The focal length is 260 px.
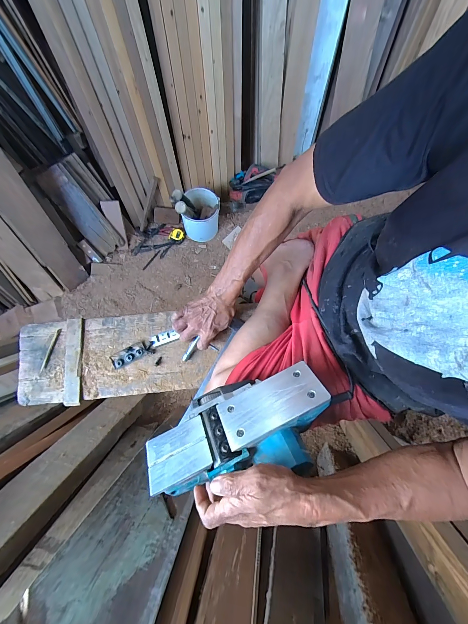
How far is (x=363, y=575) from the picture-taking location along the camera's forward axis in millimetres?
502

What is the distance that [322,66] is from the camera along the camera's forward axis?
3.878 feet

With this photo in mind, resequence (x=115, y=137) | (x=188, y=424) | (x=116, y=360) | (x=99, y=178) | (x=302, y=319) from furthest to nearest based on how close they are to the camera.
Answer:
(x=99, y=178), (x=115, y=137), (x=116, y=360), (x=302, y=319), (x=188, y=424)

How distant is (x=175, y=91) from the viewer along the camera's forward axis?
926mm

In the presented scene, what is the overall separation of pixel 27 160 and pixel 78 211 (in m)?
0.331

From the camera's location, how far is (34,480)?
0.646 m

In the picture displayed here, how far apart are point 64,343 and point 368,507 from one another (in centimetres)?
64.9

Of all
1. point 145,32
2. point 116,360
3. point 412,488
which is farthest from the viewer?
point 145,32

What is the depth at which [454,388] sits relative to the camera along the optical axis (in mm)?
271

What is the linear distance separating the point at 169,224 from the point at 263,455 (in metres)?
1.221

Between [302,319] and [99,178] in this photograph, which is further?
[99,178]

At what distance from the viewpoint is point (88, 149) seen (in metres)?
1.111

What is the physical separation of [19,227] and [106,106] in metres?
0.525

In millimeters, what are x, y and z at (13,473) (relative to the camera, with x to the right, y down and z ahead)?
(-569, 415, 664)

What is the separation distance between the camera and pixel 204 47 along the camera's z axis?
816 mm

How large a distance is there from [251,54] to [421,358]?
1161mm

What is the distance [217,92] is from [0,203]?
0.853m

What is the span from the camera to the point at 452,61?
0.595ft

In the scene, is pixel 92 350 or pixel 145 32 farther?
pixel 145 32

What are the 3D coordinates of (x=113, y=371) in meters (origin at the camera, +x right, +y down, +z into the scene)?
(-0.279, 0.137, 0.598)

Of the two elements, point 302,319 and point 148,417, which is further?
point 148,417

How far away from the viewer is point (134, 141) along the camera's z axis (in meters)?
0.997

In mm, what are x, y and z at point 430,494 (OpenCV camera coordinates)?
(230, 214, 303)
